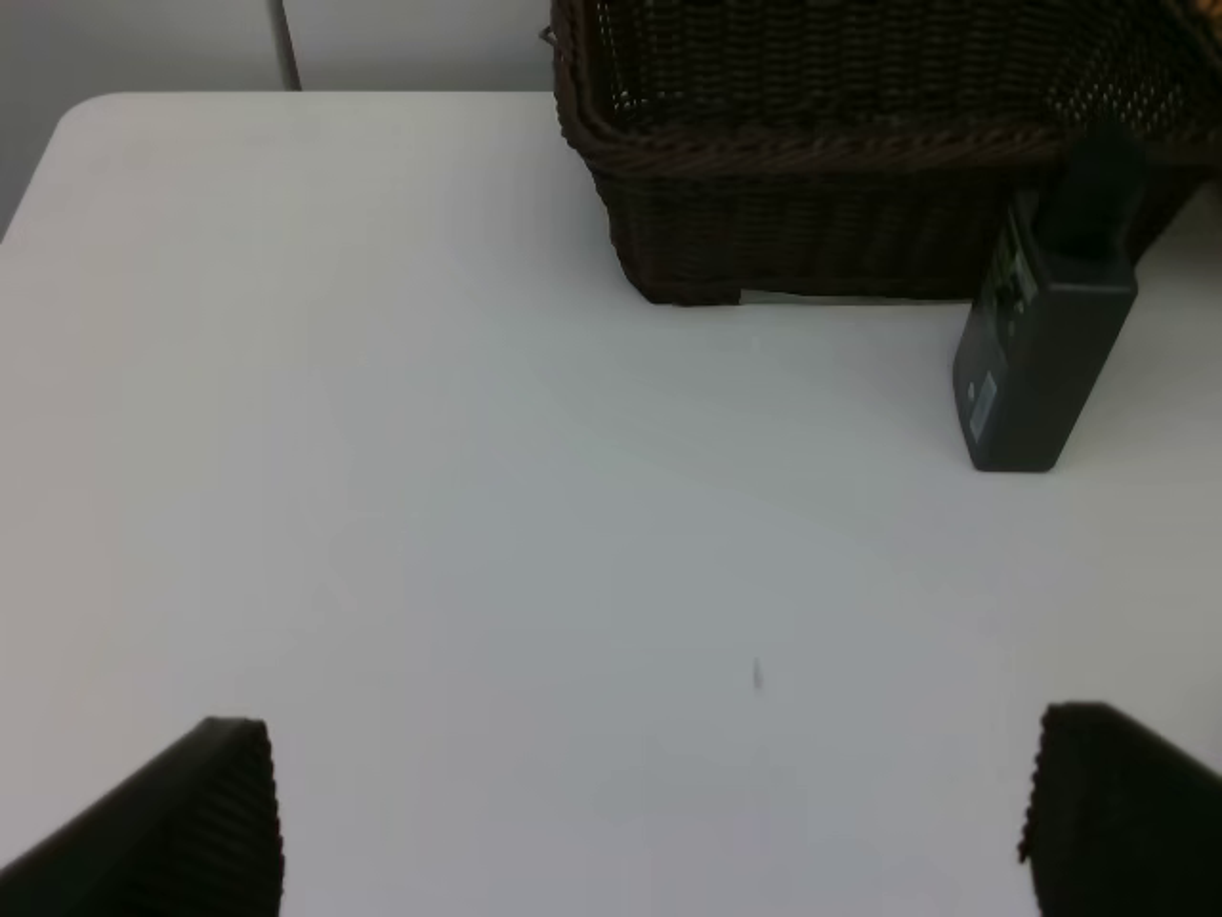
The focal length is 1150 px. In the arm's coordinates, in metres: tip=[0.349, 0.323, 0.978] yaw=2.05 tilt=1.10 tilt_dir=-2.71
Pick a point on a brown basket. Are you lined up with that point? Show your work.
Brown basket: at (821, 148)
Going straight down, the gripper lands: below the picture
Error right in the picture: about 0.090 m
Error up in the picture: about 0.332 m
Picture right, in the arm's axes = (cos(yaw), sin(yaw)) = (cos(2.05), sin(2.05)) = (-0.461, 0.887)
Picture up, in the arm's axes = (-sin(yaw), cos(yaw)) = (-0.887, -0.461)
Move = error right * picture right + error up * picture up = 0.090 * (-0.461, 0.887) + 0.332 * (-0.887, -0.461) = (-0.336, -0.073) m
New position = tip + move = (0.349, 0.323) + (-0.336, -0.073) = (0.013, 0.250) m
Length of the move = sqrt((-0.336)^2 + (-0.073)^2) = 0.344 m
Lined up (within 0.02 m)? 0.344 >= 0.02, so no
